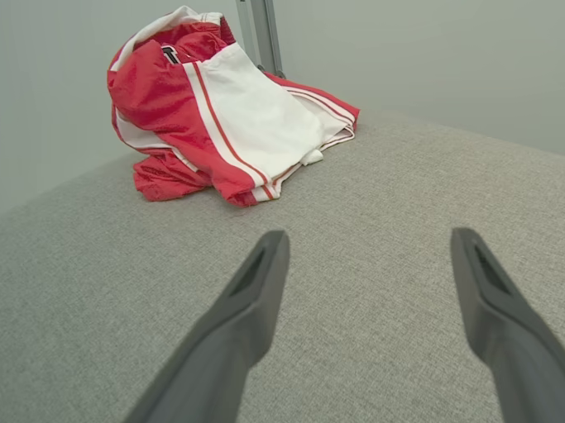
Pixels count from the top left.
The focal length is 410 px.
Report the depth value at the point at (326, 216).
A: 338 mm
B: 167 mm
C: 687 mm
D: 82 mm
A: 338 mm
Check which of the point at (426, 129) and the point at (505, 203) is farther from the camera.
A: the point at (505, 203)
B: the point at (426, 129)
B: the point at (426, 129)
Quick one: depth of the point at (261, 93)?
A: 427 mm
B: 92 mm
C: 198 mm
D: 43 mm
A: 427 mm
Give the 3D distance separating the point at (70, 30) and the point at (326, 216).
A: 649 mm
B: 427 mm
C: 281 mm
A: 649 mm
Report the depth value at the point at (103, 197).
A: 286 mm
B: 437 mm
B: 437 mm
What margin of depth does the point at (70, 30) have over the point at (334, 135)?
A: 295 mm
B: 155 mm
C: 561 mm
A: 295 mm
